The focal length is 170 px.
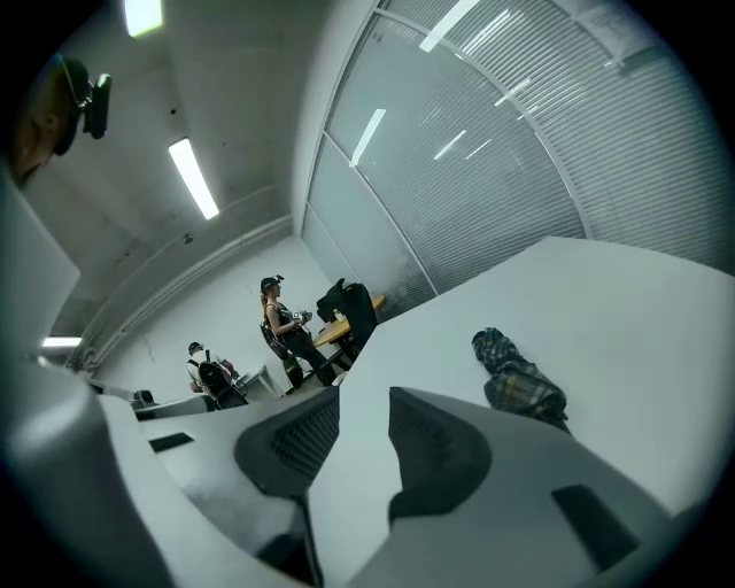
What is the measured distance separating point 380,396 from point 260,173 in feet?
10.634

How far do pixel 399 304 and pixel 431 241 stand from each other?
2.859 ft

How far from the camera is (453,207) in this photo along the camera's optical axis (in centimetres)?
89.7

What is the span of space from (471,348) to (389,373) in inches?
9.56

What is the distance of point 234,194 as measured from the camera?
84.20 inches

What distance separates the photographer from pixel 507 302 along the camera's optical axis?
1.397ft

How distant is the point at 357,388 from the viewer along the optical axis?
515mm

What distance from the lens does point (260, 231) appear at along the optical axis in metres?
2.391

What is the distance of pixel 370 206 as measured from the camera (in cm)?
137.3

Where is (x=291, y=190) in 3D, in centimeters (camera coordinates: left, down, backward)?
(110.6, -152.4, -215.2)

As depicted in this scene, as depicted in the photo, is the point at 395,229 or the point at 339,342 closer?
the point at 395,229

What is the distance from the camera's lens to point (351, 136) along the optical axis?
3.451 ft

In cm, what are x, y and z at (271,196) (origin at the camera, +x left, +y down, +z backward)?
(164.5, -169.0, -250.5)

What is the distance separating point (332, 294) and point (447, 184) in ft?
3.180

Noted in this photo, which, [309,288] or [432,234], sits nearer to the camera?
[432,234]

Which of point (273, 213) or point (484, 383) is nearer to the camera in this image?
point (484, 383)

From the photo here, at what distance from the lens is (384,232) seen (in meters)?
1.438

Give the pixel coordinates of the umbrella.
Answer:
(519, 372)
